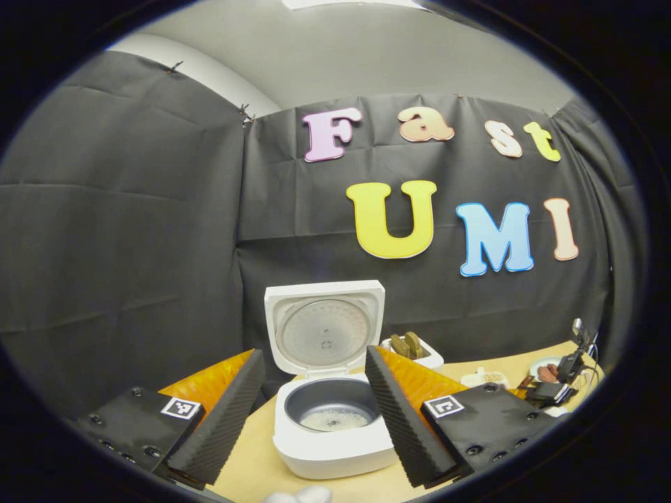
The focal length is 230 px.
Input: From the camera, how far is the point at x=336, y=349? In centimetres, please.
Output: 50.6 cm
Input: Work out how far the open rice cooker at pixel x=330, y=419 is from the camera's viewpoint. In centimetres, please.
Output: 40.2 cm
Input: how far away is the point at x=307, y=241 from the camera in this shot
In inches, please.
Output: 37.1 in
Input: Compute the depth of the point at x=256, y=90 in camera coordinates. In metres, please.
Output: 2.004 m
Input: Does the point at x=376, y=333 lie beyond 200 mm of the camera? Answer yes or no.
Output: yes
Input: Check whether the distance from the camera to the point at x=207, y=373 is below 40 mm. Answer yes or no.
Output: no
